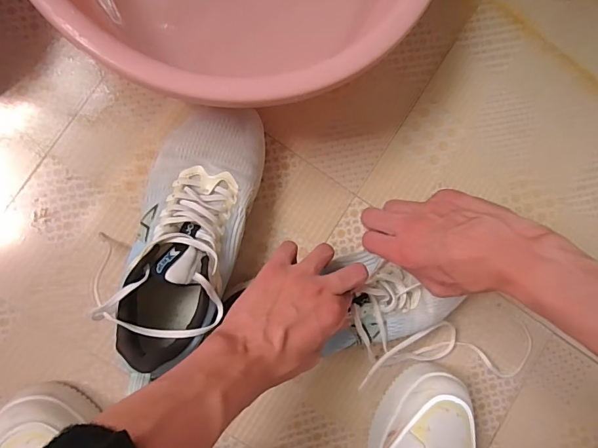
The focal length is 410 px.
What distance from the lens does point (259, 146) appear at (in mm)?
422

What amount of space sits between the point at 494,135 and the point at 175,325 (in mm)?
428

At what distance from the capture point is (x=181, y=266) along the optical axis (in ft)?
1.183

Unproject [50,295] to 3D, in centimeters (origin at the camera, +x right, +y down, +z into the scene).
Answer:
(-25.9, 7.4, 43.2)

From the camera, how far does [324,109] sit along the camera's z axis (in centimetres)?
46.7

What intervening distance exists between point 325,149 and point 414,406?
292mm

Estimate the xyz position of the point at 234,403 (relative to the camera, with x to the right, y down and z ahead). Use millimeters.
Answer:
(-43, 120, 277)

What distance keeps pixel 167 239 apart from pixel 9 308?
0.206 metres

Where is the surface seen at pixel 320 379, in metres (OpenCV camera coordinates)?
(0.024, 0.176, 0.467)

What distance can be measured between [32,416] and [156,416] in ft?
0.749

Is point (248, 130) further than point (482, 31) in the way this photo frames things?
No

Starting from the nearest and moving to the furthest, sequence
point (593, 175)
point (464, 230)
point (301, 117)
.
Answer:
point (464, 230), point (301, 117), point (593, 175)

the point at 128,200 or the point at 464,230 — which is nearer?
the point at 464,230

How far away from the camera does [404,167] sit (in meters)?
0.484

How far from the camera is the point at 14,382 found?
420 millimetres

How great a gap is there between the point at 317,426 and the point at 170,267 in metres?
0.256

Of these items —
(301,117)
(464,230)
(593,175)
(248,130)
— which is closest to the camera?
(464,230)

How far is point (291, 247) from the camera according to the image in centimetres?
37.4

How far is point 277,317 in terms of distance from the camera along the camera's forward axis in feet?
1.069

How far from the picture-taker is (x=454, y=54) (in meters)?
0.493

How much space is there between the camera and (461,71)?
493mm

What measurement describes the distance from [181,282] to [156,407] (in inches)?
5.14
